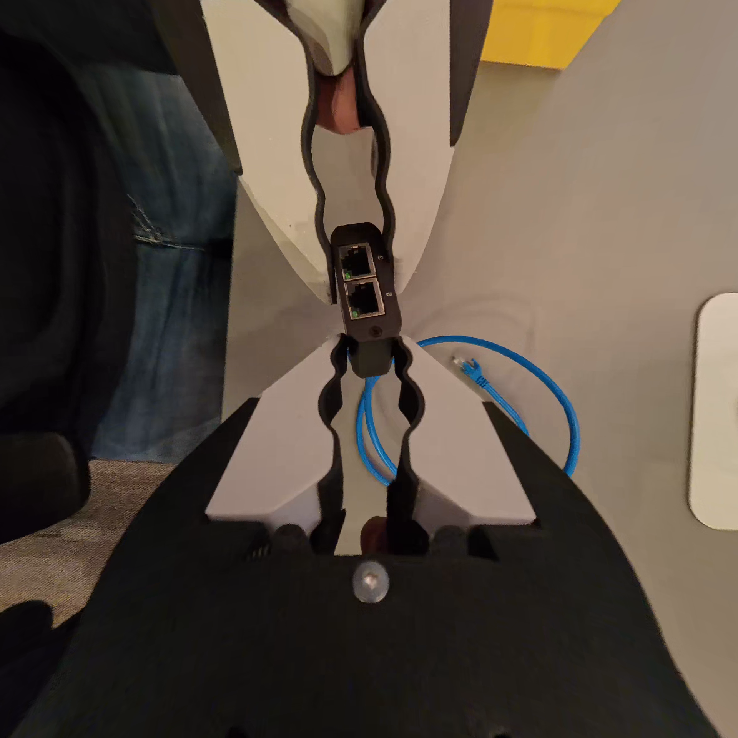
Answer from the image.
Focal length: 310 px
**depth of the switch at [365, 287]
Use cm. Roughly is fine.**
12 centimeters

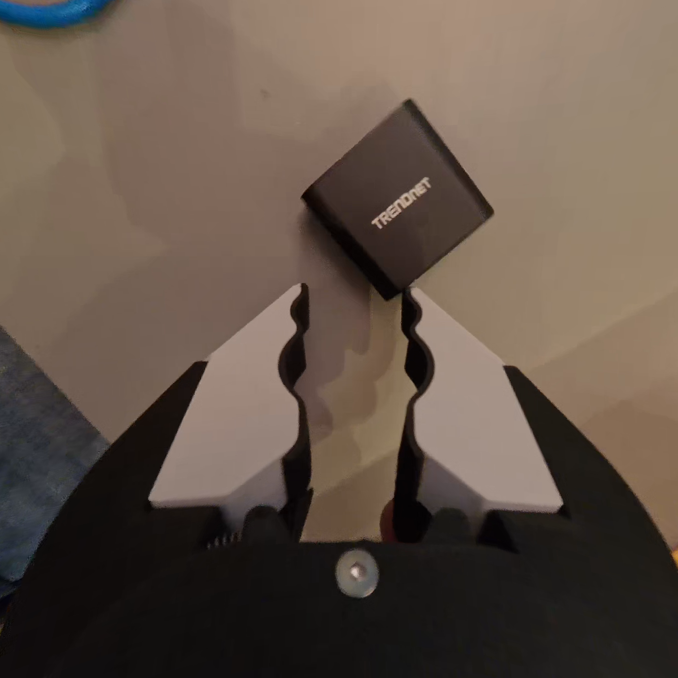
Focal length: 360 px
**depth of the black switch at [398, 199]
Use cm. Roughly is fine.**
12 centimeters

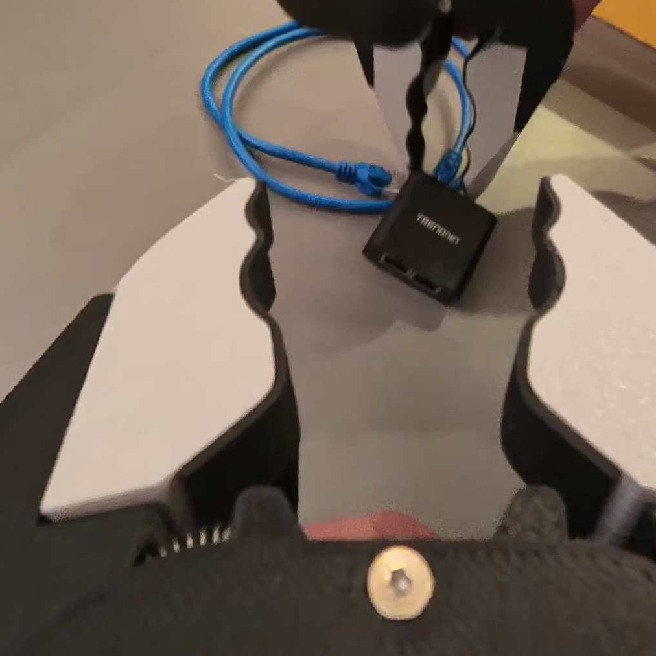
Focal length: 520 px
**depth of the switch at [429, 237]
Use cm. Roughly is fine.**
25 centimeters

